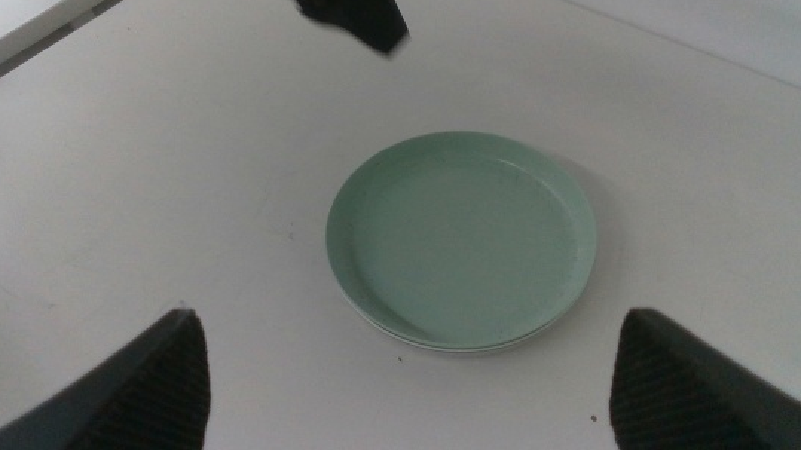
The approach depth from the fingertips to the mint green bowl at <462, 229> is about 0.351 m.
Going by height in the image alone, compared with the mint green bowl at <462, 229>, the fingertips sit lower.
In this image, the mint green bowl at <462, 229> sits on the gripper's right.
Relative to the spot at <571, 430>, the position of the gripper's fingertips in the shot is higher.
